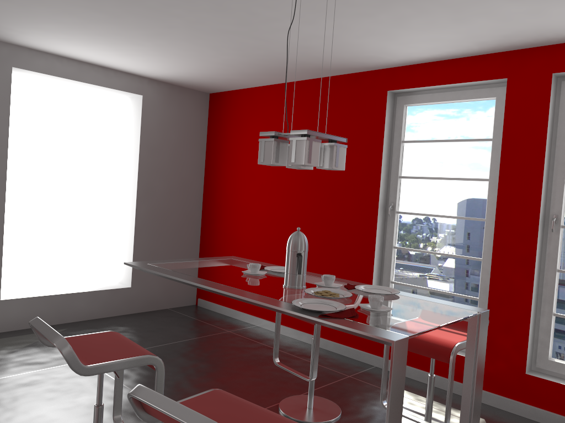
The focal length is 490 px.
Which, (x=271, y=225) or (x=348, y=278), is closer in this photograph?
(x=348, y=278)

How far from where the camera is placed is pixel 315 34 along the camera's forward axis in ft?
11.6

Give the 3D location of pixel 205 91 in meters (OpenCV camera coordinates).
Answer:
(-0.92, -1.44, 5.86)

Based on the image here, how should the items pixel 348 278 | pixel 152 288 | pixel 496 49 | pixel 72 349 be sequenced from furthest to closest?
1. pixel 152 288
2. pixel 348 278
3. pixel 496 49
4. pixel 72 349

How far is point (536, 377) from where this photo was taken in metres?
3.39

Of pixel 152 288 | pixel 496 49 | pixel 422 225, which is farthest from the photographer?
pixel 152 288

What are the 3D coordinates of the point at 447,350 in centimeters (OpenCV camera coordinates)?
(84, 71, 249)

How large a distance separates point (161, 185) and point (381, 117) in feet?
8.64

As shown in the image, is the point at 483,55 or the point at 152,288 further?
the point at 152,288

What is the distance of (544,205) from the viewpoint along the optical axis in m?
3.47

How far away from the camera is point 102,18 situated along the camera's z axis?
3490 mm

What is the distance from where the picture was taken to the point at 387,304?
2084 mm

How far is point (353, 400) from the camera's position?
3.50 m

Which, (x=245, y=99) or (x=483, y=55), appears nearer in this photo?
(x=483, y=55)

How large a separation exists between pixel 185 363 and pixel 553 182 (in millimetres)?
3116

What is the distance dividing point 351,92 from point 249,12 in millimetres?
1595

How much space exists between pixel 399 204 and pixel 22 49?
364 cm

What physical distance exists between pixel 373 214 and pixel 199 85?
2579 millimetres

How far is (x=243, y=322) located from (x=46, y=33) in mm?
3362

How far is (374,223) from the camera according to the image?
4314 millimetres

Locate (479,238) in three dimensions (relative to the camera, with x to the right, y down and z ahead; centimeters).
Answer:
(153, 21, 381)

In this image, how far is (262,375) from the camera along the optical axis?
152 inches

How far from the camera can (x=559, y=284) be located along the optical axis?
3.42 m
